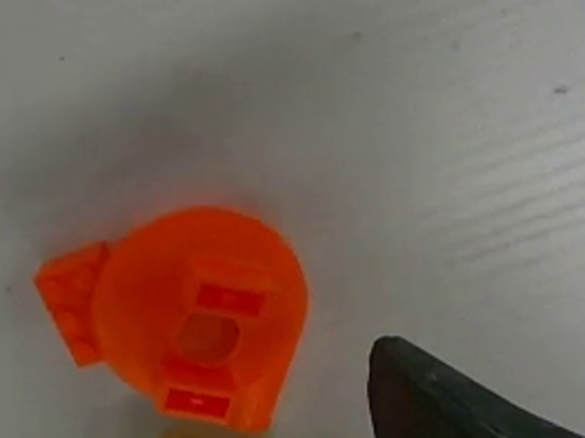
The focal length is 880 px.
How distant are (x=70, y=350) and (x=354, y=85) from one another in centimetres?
8.4

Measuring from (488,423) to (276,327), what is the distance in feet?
0.29

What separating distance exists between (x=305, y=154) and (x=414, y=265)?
3.4 cm

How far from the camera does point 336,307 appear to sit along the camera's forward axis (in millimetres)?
197

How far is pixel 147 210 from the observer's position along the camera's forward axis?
0.19m

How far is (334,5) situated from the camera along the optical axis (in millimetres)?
174

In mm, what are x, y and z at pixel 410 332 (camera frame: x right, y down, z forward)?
(25, 25, 199)

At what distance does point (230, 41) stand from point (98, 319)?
0.06m

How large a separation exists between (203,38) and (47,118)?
0.122 ft

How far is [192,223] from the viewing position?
183 mm

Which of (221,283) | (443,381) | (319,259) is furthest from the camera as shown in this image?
(319,259)

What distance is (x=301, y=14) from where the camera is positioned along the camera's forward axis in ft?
0.57

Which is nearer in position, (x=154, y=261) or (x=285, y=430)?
(x=154, y=261)

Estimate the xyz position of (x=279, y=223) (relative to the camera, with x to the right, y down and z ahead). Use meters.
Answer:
(-0.003, 0.001, 0.190)

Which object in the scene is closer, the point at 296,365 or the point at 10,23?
the point at 10,23

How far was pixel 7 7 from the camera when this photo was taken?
6.85 inches

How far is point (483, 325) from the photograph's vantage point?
0.651 feet

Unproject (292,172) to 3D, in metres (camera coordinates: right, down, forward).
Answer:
(0.000, -0.010, 0.186)

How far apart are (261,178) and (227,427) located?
6.2cm

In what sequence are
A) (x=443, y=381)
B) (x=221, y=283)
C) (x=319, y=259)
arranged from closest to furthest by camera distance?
(x=443, y=381) < (x=221, y=283) < (x=319, y=259)

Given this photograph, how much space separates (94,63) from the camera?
178 millimetres

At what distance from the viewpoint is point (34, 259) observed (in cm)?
19.3

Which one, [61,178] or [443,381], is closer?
[443,381]
